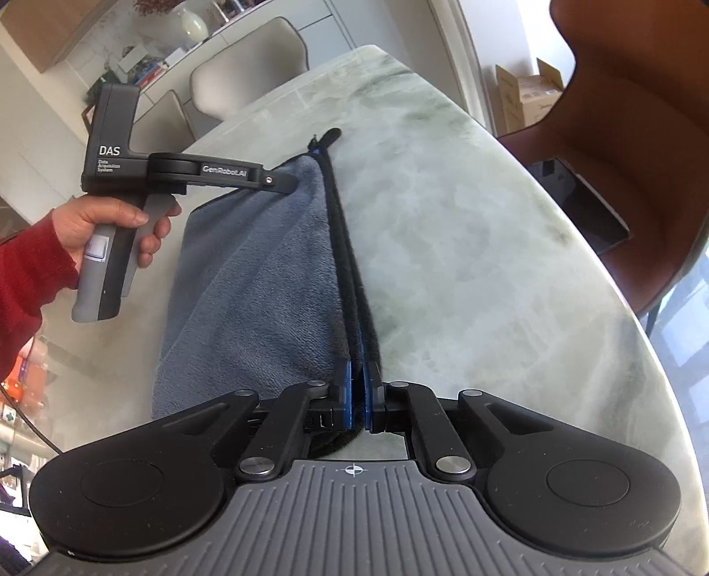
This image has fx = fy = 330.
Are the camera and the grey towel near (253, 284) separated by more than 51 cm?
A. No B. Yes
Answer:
A. No
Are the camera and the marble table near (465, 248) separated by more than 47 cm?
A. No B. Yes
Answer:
A. No
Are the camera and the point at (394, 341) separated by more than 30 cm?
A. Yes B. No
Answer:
B. No
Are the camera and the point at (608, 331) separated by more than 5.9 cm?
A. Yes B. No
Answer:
A. Yes
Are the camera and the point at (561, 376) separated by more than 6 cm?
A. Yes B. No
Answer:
A. Yes
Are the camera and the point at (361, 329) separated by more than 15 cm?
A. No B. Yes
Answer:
B. Yes
